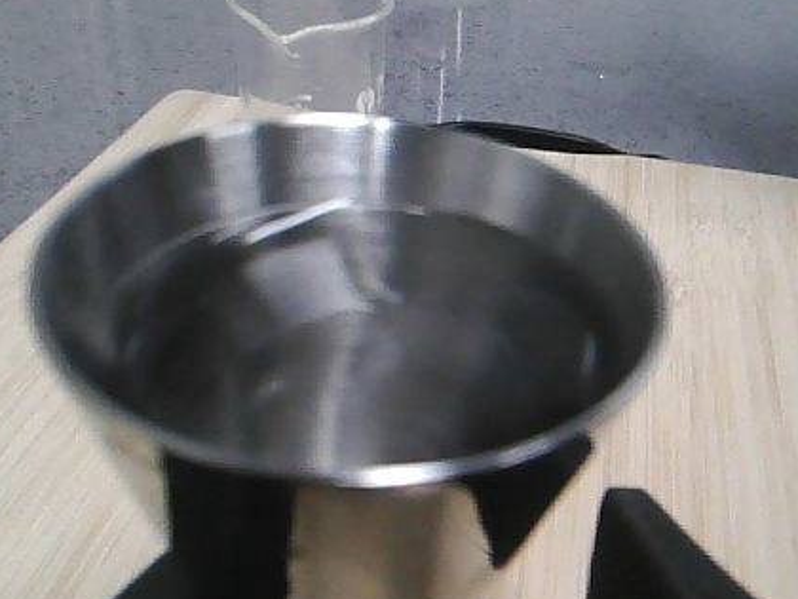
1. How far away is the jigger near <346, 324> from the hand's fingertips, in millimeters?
roughly 32 millimeters
